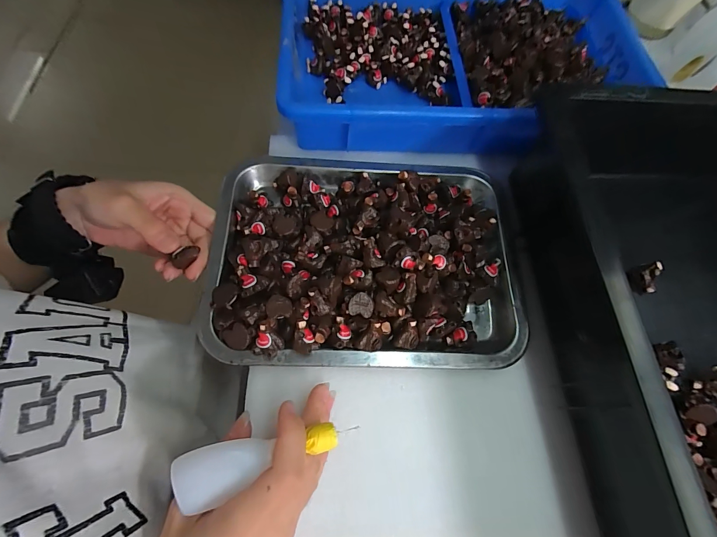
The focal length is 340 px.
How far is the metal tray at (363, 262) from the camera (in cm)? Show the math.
Opposite edges: (198, 318), (528, 324)
Real size ≈ 27.3 cm
Apparent size = √((528 - 198)² + (324 - 318)²) = 330 px
Distance from the camera = focal length × real size / apparent size = 340 × 27.3 / 330 = 28.1 cm
